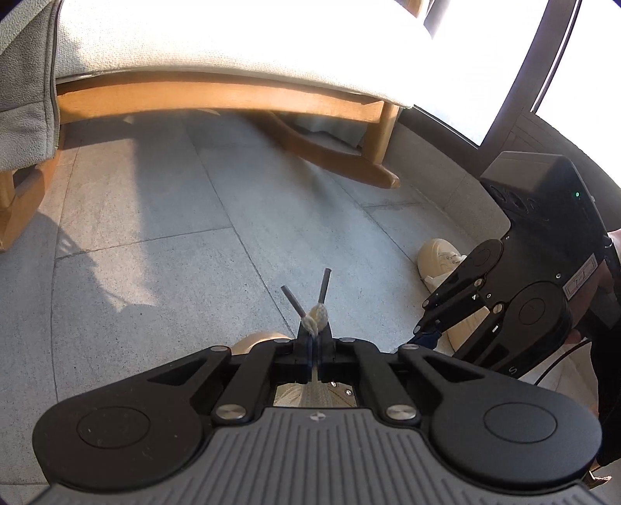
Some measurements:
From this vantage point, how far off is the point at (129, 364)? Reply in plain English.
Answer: Relative to the camera, the point at (129, 364) sits at a depth of 25.6 cm.
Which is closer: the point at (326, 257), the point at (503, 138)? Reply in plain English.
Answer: Between the point at (326, 257) and the point at (503, 138), the one closer to the camera is the point at (326, 257).
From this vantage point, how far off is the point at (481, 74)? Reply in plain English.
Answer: The point at (481, 74) sits 61.1 cm from the camera.
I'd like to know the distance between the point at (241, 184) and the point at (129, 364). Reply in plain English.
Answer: The distance from the point at (241, 184) to the point at (129, 364) is 41.5 cm.
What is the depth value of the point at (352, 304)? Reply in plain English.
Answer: The camera sees the point at (352, 304) at a depth of 42.7 cm.
